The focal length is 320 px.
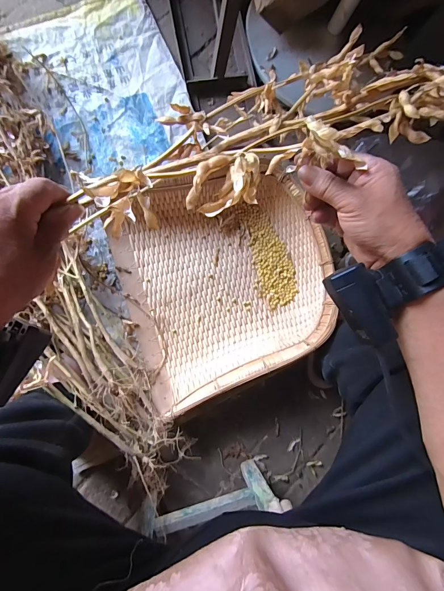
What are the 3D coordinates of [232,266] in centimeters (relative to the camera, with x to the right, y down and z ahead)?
(2.4, -6.5, 71.6)

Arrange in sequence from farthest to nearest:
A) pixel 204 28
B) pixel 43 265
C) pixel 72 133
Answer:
pixel 204 28, pixel 72 133, pixel 43 265

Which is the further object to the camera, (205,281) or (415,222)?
(205,281)

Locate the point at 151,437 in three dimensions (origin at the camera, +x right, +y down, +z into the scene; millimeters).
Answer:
(-128, 257, 580)

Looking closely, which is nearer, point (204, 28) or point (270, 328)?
point (270, 328)

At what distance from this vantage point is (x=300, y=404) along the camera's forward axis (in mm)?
719

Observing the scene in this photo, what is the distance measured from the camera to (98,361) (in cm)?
59.1

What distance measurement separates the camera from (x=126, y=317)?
681 millimetres

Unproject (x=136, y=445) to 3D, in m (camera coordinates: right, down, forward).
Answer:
(-0.161, 0.283, 0.602)

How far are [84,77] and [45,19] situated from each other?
176mm

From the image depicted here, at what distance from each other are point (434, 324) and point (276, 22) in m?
0.811

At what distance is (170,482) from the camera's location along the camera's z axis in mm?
671

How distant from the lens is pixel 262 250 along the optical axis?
0.729m

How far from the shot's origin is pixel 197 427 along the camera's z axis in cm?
67.8

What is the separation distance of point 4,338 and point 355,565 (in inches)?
11.42

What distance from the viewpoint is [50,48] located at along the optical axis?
0.737m

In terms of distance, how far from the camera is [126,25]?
0.760 m

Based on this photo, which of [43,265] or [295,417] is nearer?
[43,265]

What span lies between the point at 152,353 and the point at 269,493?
343 mm

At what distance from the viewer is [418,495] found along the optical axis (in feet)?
0.956

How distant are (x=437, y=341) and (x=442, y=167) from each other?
2.285 feet

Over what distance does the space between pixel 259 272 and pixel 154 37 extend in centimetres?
61.5

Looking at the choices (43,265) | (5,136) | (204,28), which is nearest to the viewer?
(43,265)
